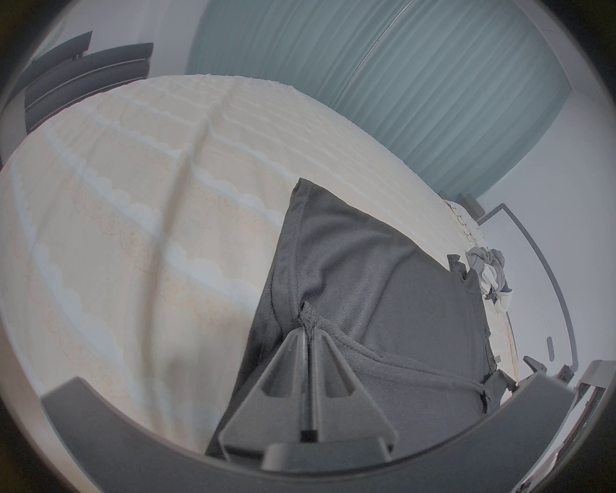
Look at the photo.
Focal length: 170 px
For pixel x=414, y=351 and pixel x=422, y=254, whose distance to the camera is larger?
Answer: pixel x=422, y=254
camera to pixel x=166, y=151 distance pls
Answer: around 125 millimeters
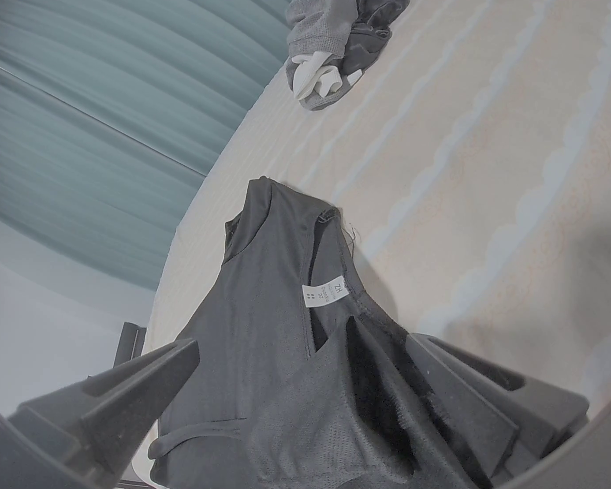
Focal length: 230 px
For pixel x=380, y=102 and pixel x=404, y=257, whose distance to the camera is larger?
Answer: pixel x=380, y=102
camera to pixel x=411, y=164 distance pls
Answer: around 168 millimeters
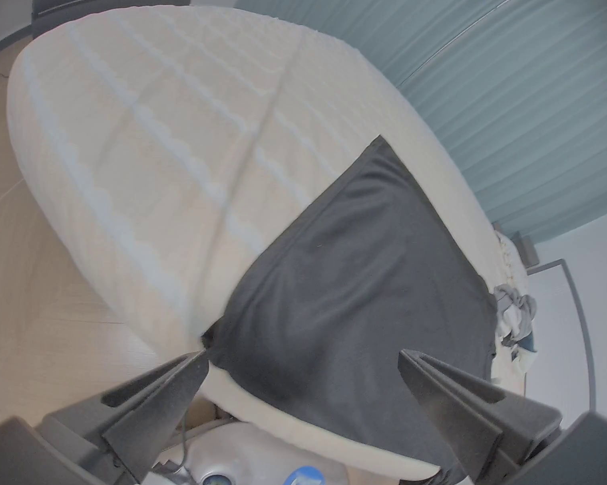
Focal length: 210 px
For pixel x=333, y=106 and pixel x=364, y=357, whose distance to the camera is larger?
Answer: pixel x=333, y=106
camera to pixel x=383, y=385 distance pls
Answer: around 171 millimeters
